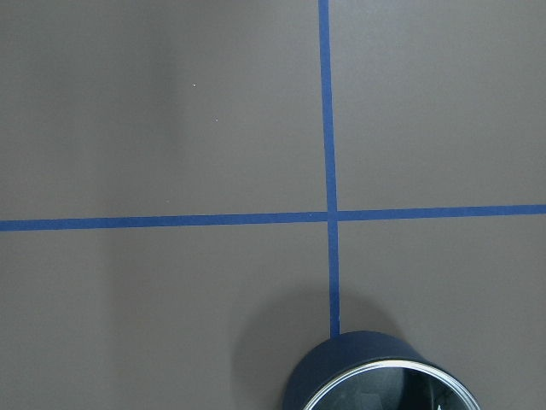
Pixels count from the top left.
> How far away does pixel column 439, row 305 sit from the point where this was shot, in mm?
433
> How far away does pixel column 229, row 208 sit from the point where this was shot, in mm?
414
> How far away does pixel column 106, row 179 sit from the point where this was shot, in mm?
404
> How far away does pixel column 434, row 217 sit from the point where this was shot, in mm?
432
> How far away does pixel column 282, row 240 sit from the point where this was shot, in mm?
419
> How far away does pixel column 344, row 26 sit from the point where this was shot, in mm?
421
